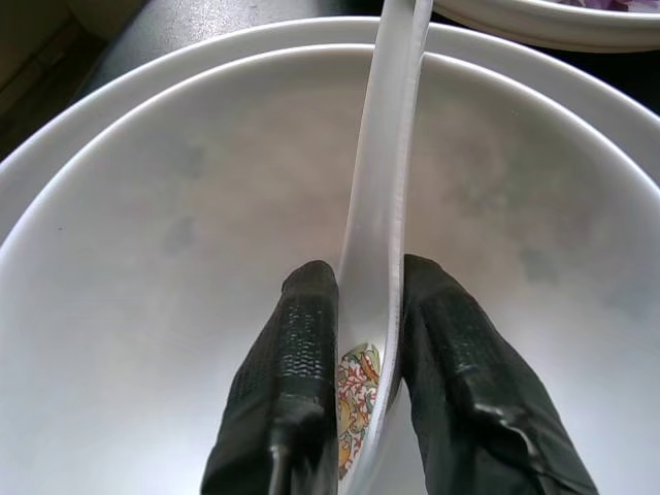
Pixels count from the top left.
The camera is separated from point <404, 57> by 9.6 centimetres.
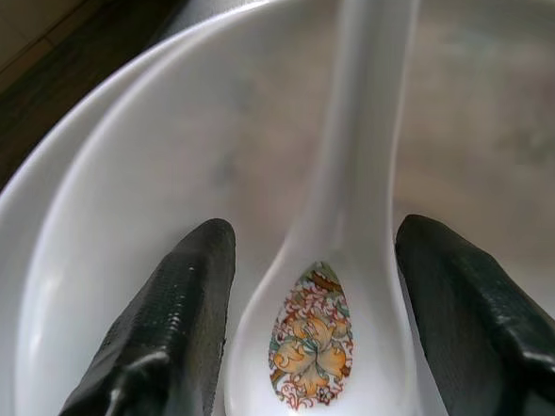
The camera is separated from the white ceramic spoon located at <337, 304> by 10.7 centimetres.
